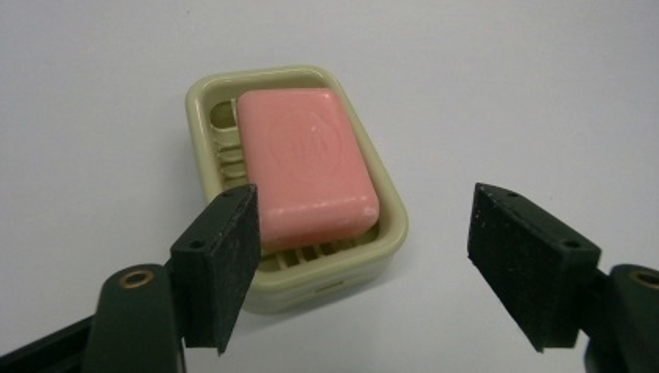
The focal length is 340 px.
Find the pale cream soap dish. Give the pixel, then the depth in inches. (x=390, y=205), 6.2 in
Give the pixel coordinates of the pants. Can't see any pants
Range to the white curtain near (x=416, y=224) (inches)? Not in the image
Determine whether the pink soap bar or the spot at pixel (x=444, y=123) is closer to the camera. The pink soap bar
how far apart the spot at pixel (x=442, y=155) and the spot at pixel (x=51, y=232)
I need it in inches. 8.6 in
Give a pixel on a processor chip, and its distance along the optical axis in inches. Processor chip not found
